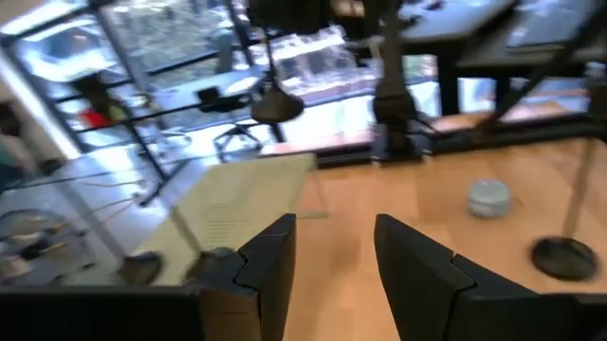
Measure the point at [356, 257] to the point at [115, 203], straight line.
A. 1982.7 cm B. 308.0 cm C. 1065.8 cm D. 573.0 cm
B. 308.0 cm
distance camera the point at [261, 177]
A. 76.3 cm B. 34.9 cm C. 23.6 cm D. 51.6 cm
D. 51.6 cm
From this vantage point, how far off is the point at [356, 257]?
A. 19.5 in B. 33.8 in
A. 19.5 in
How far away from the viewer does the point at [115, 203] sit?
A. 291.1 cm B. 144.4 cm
A. 291.1 cm
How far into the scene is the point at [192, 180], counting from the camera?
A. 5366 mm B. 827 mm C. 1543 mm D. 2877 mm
D. 2877 mm
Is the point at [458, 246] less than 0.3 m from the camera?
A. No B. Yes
A. No
